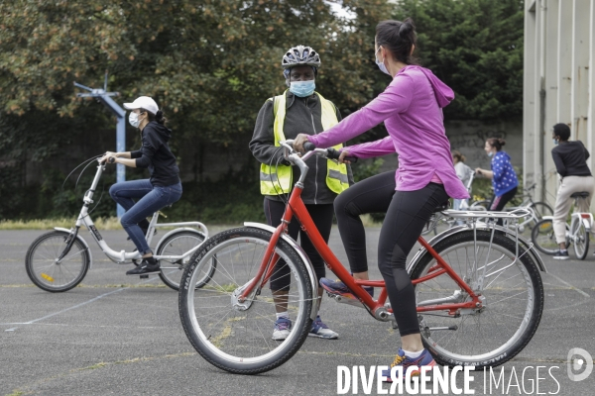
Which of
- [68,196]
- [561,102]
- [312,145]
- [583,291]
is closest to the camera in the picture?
[312,145]

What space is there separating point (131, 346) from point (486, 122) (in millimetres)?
24972

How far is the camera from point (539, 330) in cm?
683

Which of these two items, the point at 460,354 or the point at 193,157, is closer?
the point at 460,354

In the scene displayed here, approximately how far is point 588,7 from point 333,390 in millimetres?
17164

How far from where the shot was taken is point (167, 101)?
2361 centimetres

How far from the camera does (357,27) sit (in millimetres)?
26531

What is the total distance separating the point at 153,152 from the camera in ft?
29.9

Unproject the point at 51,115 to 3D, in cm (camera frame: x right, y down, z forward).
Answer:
(-723, -243, 2856)

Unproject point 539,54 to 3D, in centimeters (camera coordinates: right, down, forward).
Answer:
(655, -387, 2630)

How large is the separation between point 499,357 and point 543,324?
192 centimetres

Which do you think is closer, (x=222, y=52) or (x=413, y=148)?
(x=413, y=148)

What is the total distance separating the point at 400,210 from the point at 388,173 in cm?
53

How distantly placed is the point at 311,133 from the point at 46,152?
2313 centimetres

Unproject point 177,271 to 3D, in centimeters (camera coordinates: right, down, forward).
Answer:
(-118, 73, 957)

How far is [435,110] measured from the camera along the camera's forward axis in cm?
515

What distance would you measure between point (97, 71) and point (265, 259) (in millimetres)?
21501

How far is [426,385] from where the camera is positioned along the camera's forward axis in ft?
16.5

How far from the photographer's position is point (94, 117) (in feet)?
95.4

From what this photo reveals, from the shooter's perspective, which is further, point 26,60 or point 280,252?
point 26,60

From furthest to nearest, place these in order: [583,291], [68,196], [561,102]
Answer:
1. [68,196]
2. [561,102]
3. [583,291]

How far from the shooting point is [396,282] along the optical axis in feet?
16.8

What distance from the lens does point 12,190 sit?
95.8 feet
